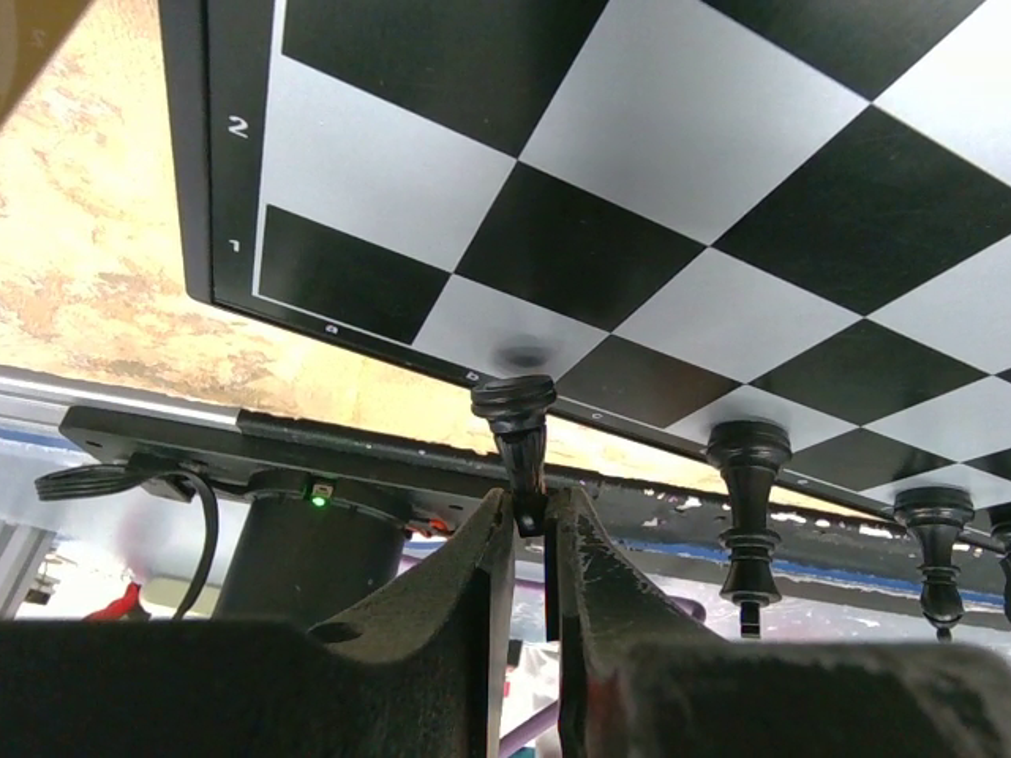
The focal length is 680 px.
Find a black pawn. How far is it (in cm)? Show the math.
Position in the image: (932, 509)
Opposite edges: (925, 487), (963, 608)
Size in pixels = sqrt((963 - 925)**2 + (608 - 487)**2) = 127 px
Real size ~ 3.1 cm
Depth = focal length * real size / size in pixels = 680 * 3.1 / 127 = 16.6 cm
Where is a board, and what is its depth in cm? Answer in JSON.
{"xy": [849, 220], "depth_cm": 9.4}
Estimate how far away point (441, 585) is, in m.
0.09
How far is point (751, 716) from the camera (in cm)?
3.1
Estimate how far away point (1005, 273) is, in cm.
9.9
